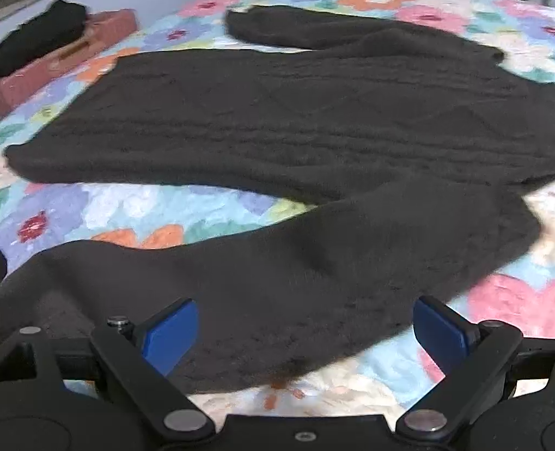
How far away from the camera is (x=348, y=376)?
254 millimetres

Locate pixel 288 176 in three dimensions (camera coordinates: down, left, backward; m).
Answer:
(-0.045, -0.011, -0.377)

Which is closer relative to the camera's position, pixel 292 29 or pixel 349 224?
pixel 349 224

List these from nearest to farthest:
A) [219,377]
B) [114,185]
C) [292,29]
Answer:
[219,377]
[114,185]
[292,29]

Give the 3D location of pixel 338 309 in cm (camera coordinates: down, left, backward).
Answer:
(5.9, -4.2, -27.9)

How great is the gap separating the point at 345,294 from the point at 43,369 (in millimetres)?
241

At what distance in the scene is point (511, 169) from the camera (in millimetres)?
333

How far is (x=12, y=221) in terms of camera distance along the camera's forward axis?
0.45 m

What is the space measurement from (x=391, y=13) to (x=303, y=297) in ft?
2.17

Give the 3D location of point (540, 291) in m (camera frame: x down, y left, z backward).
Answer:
(0.052, -0.198, -0.259)

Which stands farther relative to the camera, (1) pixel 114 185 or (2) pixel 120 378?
(1) pixel 114 185

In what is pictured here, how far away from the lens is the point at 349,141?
400 mm

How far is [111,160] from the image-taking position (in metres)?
0.46

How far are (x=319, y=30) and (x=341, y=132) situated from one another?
31.8 cm

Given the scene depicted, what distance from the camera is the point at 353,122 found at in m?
0.43

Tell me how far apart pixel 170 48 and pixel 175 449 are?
32.92 inches

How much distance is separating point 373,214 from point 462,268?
7.9 cm

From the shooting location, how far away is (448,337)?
10.0 centimetres

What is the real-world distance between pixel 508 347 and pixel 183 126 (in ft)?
1.54

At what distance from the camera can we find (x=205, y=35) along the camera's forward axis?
774 millimetres

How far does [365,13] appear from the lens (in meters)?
0.73

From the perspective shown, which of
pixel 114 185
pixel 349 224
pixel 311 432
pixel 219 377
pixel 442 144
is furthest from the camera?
pixel 114 185

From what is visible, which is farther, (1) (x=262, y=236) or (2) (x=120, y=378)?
(1) (x=262, y=236)
